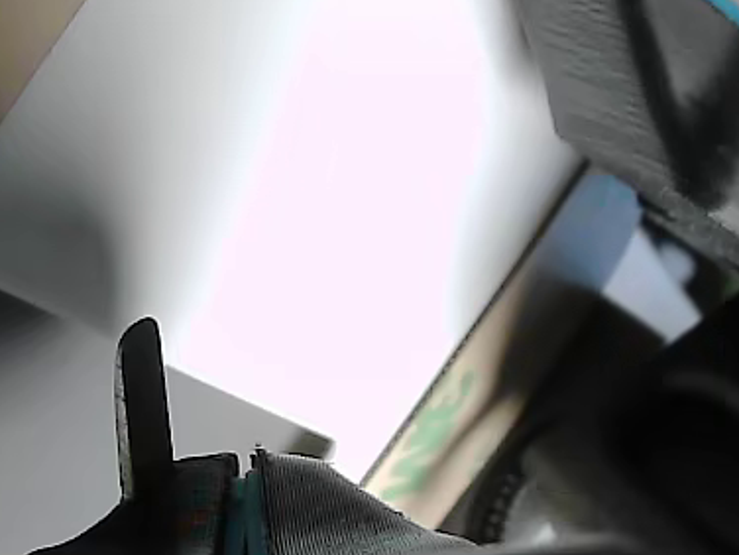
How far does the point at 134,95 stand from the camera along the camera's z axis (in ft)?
0.390

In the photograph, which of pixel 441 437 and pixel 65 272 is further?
pixel 441 437

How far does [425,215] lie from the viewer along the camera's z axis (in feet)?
0.549

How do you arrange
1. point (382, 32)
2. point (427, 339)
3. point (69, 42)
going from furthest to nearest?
point (427, 339), point (382, 32), point (69, 42)

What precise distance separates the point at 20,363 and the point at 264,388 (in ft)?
0.133

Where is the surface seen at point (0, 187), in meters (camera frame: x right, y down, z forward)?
(-0.031, -0.007, 0.112)

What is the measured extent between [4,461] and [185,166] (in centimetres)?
3.5

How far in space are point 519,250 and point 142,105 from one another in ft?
0.276

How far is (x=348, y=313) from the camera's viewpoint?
6.54 inches

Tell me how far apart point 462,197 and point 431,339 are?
2.3cm

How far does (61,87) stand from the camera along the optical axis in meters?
0.111

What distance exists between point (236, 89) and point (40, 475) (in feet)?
0.149

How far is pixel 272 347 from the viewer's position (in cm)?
15.7

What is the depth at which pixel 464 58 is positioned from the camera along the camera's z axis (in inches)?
6.14

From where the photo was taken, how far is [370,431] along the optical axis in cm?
18.6

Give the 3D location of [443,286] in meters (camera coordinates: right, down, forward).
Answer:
(0.010, 0.001, 0.180)

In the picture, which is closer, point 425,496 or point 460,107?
point 460,107

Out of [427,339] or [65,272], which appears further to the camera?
[427,339]

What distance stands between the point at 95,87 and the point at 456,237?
72 millimetres

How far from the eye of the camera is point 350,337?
169 mm

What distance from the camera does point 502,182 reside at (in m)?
0.177

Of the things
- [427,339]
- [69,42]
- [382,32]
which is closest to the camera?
[69,42]

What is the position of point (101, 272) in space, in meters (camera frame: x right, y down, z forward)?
(-0.026, 0.000, 0.128)
